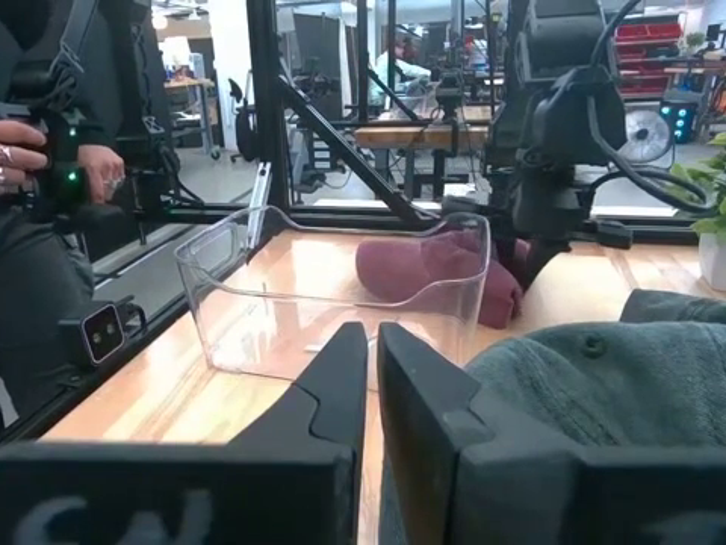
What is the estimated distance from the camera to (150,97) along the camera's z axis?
0.804m

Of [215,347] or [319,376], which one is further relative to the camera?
[215,347]

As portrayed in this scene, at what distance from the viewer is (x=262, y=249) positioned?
767 millimetres

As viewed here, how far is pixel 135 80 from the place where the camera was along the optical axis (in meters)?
0.763

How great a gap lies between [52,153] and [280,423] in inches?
20.01

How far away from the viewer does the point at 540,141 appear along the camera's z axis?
16.42 inches

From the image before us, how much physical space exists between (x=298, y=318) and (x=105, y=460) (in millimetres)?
382

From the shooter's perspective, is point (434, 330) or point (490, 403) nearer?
point (490, 403)

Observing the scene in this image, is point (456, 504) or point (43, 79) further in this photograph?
point (43, 79)

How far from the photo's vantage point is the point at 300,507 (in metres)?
0.034

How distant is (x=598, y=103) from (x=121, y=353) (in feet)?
1.531

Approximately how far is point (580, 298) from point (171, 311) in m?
0.461

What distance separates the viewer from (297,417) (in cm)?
6.4

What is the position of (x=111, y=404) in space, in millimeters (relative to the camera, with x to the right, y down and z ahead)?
(-212, 111, 390)

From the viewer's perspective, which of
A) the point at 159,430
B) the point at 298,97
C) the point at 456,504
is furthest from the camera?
the point at 298,97

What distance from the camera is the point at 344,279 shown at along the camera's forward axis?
2.080ft

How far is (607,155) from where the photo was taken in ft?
1.334

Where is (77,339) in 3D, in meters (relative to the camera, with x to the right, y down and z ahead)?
(-0.246, 0.058, 0.398)

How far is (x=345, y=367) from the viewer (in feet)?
0.266

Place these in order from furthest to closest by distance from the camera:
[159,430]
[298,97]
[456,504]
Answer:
[298,97], [159,430], [456,504]

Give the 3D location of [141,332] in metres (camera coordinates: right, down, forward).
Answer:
(-0.228, 0.062, 0.482)

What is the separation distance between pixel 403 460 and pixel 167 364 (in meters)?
0.414
